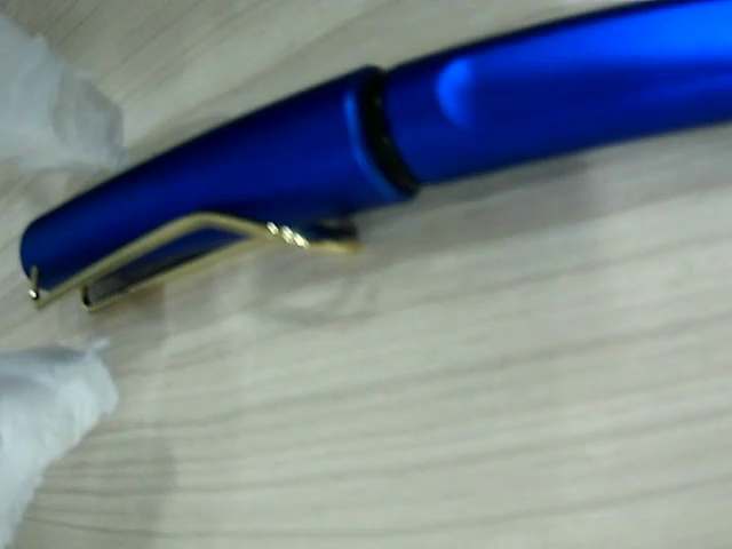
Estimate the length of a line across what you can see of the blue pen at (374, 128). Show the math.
Real size ≈ 1.3 cm
Endpoints: (355, 71), (399, 201)
Size in the image = √((399 − 355)² + (201 − 71)²) = 137 px
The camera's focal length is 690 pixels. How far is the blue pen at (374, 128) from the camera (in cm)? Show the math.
Distance from the camera = focal length × real size / size in the image = 690 × 1.3 / 137 = 6.5 cm
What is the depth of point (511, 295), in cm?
6.5
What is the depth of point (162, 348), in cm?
8.9
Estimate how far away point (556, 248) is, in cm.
6.3
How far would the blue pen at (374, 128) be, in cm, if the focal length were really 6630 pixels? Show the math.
Distance from the camera = focal length × real size / size in the image = 6630 × 1.3 / 137 = 62.9 cm
